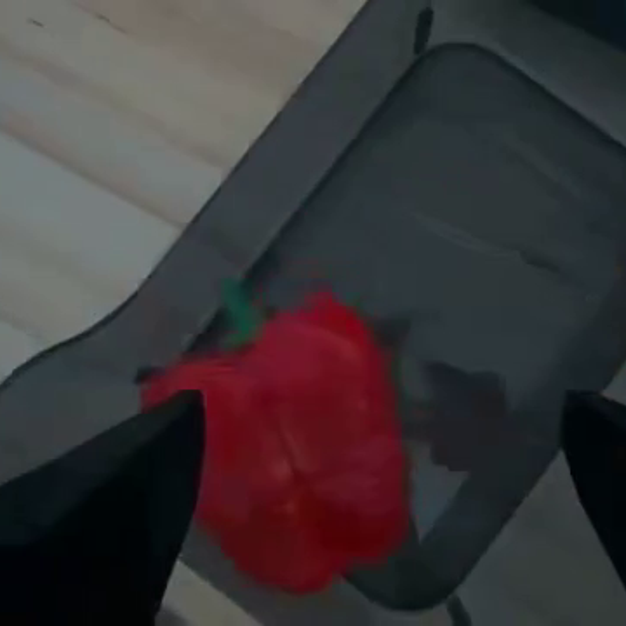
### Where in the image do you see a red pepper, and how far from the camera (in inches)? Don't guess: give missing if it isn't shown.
x=289, y=442, 5.0 inches

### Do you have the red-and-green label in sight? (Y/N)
N

